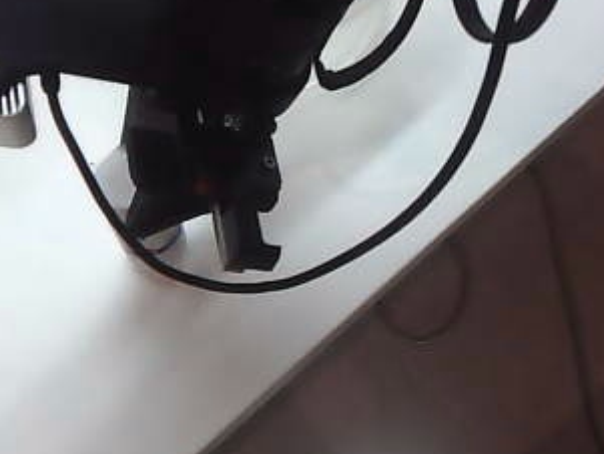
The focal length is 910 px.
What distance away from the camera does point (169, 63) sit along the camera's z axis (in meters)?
0.316

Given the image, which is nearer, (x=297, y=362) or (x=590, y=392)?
(x=297, y=362)

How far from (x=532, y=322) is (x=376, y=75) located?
78.4 cm

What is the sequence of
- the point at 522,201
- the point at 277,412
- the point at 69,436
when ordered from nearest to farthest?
the point at 69,436 → the point at 277,412 → the point at 522,201

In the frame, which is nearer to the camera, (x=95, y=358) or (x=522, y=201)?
(x=95, y=358)

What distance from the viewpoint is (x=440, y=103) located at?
499 millimetres

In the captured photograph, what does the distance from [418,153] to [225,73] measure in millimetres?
191

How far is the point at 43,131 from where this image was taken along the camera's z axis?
480mm

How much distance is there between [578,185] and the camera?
4.219 feet

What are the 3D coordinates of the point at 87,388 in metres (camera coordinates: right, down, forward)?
(-0.104, 0.078, 0.432)

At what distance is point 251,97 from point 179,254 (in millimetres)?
150

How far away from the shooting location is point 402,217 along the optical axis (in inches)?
18.40

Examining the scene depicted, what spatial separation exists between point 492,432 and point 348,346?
208 mm

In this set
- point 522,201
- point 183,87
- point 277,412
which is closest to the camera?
point 183,87

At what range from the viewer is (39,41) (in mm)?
303

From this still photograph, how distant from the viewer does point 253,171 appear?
33.5 cm

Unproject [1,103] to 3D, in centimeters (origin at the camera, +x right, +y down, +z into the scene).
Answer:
(-10.2, -4.2, 30.5)

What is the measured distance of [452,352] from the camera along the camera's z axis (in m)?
1.192

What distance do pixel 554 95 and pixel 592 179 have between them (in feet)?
2.715

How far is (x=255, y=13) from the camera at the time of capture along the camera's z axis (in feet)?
0.979

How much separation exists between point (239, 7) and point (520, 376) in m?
0.975

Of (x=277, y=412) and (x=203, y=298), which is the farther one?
(x=277, y=412)

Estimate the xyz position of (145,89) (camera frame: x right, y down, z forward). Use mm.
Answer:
(-56, -50, 326)
